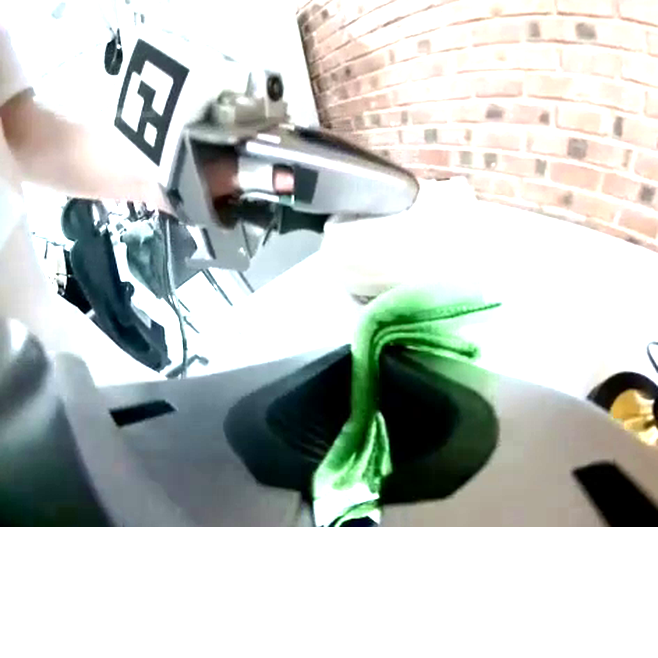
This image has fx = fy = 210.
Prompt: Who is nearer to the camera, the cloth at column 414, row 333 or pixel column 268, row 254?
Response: cloth at column 414, row 333

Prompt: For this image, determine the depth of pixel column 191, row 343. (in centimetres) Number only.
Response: 144.5

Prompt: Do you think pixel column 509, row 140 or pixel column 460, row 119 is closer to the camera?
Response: pixel column 509, row 140

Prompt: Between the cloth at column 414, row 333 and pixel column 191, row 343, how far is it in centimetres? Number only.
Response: 180.9

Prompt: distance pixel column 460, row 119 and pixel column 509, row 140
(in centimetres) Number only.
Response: 13.2

